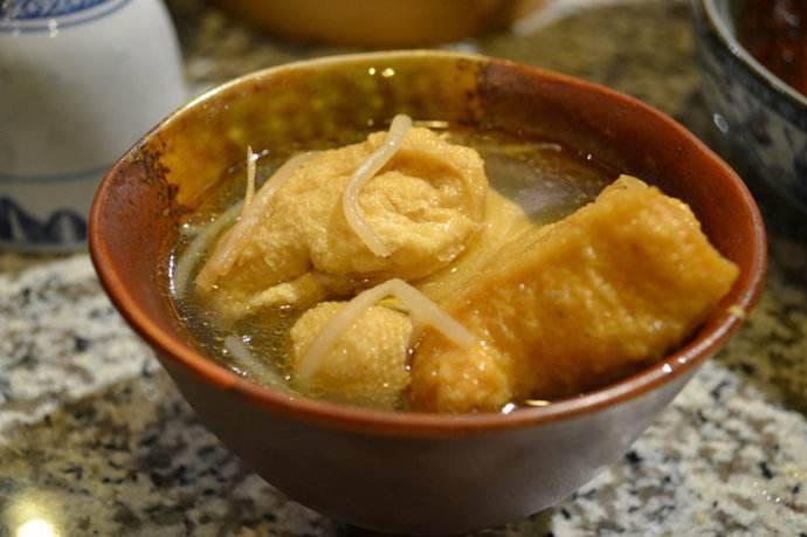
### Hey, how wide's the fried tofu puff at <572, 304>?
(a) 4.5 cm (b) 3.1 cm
b

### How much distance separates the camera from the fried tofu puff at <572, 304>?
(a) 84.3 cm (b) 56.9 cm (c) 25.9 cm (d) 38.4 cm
c

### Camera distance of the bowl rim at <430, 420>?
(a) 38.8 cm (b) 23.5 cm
b

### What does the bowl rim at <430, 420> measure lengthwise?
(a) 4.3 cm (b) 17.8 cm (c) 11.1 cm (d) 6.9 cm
c

